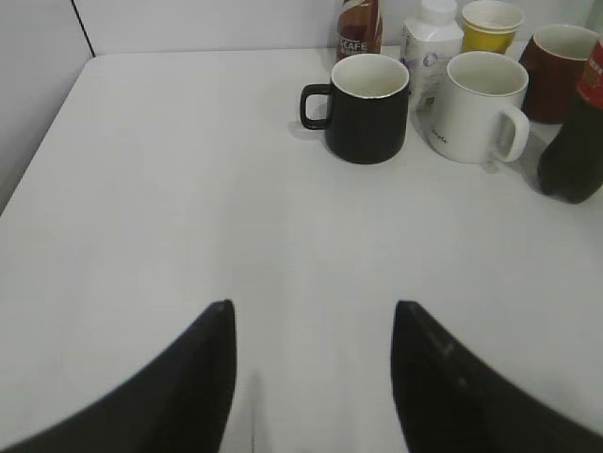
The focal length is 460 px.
Q: which of the black cup at column 365, row 108 and the spot at pixel column 411, row 327 does the camera see from farther away
A: the black cup at column 365, row 108
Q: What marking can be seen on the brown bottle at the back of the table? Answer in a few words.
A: pale lettering
Q: I'm trying to figure out if the spot at pixel column 227, row 274 or the spot at pixel column 358, row 397 is closer to the camera. Which?
A: the spot at pixel column 358, row 397
Q: what's the real distance the spot at pixel column 227, row 274 to the black cup at column 365, row 108
No need to be exact.
A: 21 cm
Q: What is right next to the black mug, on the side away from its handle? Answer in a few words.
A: a white mug
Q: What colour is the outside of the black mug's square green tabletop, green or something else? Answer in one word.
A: White
